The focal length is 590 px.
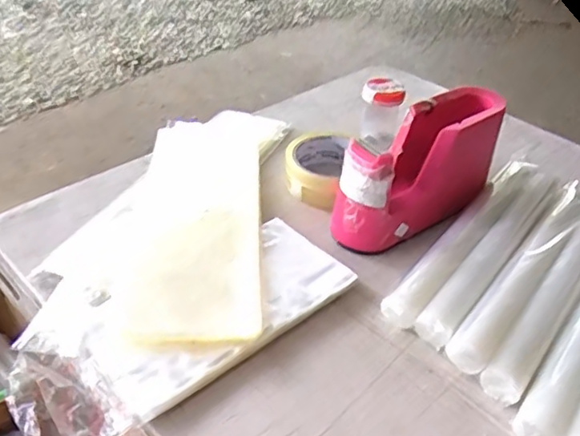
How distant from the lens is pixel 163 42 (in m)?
2.625

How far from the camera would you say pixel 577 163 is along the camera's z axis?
66.1cm

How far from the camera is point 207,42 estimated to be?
104.44 inches

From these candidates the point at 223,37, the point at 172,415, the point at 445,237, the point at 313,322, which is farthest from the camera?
the point at 223,37

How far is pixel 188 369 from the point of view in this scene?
40.4 centimetres

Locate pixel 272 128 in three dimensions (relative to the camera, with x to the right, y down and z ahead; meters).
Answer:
(-0.020, -0.102, 0.674)

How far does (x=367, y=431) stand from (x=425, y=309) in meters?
0.106

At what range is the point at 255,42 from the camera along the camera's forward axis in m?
2.674

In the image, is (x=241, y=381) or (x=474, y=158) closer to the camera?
(x=241, y=381)

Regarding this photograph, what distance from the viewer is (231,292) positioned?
17.88 inches

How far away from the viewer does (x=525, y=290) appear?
0.468 meters

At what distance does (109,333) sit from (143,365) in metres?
0.043

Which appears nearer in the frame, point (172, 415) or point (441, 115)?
point (172, 415)

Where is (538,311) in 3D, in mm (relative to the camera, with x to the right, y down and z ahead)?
(191, 72, 453)

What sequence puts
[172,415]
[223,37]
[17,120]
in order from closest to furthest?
[172,415] → [17,120] → [223,37]

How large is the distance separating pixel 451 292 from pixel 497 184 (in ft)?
0.561

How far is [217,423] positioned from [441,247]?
239 millimetres

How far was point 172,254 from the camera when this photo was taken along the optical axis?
0.500 meters

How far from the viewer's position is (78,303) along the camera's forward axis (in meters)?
0.443

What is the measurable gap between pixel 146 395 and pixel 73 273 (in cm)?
15.0

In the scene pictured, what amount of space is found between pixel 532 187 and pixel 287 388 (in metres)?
0.333

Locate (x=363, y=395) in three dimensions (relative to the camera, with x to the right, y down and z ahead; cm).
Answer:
(5.1, 12.4, 41.3)
